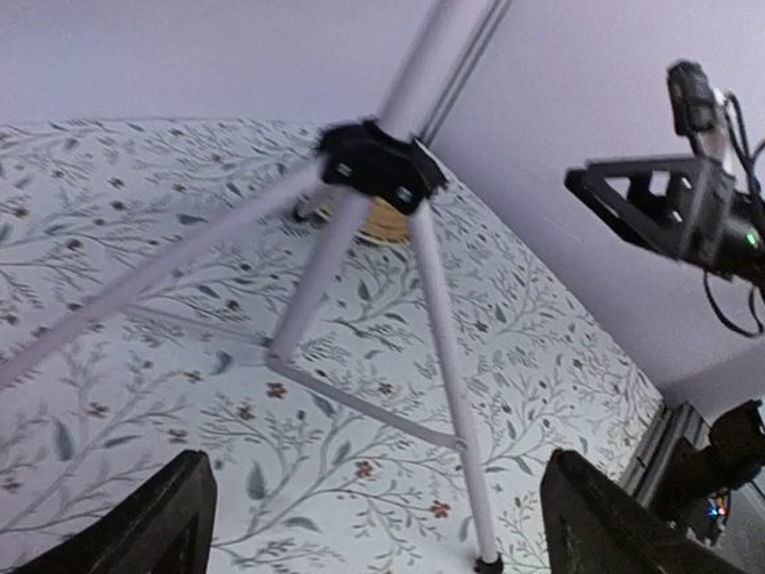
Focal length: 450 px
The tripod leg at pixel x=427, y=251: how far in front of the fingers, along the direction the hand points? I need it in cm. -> 13.7
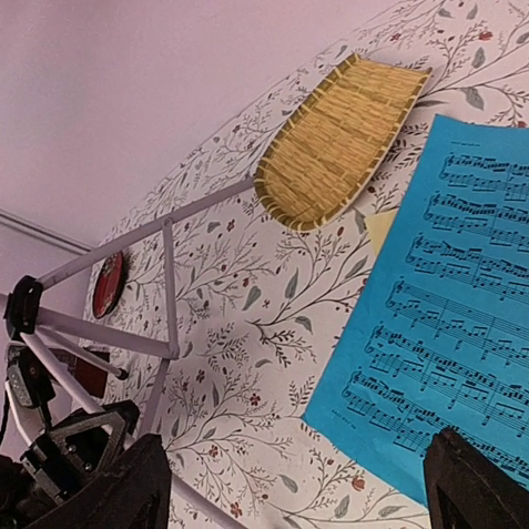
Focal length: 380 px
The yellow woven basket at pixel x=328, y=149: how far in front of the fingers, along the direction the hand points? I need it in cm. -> 35.7
